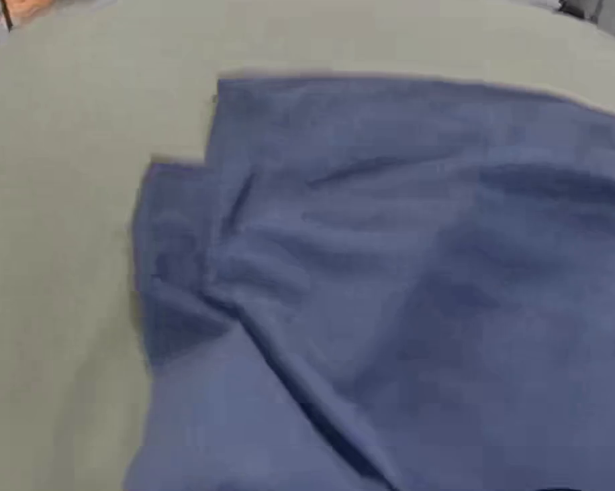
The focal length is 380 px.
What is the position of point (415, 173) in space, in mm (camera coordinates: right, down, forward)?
(58, -41, 202)

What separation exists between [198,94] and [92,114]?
0.080 metres

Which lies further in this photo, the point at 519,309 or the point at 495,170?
the point at 495,170

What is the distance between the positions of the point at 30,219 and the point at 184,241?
0.098m

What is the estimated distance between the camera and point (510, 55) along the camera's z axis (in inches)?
13.33

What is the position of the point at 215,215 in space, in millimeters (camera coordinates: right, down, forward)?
(-39, -13, 162)

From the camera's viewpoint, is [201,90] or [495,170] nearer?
[495,170]

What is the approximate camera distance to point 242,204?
0.556 feet

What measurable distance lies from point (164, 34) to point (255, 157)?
29.8 centimetres

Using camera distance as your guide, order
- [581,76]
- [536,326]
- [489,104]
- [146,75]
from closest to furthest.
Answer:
[536,326] → [489,104] → [146,75] → [581,76]

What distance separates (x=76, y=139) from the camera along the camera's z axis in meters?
0.223

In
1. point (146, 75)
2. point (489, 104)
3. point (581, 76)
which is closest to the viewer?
point (489, 104)

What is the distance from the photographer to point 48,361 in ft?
0.386

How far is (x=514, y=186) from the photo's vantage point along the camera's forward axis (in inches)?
7.68

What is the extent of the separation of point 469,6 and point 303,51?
39.8 centimetres

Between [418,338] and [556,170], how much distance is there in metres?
0.153

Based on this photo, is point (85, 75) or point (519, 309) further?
point (85, 75)

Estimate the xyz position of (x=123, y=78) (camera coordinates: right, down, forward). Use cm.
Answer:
(-15.8, -14.8, 29.1)

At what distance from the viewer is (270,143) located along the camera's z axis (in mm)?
200

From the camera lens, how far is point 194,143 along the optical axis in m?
0.203

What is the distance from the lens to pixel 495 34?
395 mm

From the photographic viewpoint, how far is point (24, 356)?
119mm

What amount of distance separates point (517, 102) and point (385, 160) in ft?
0.379
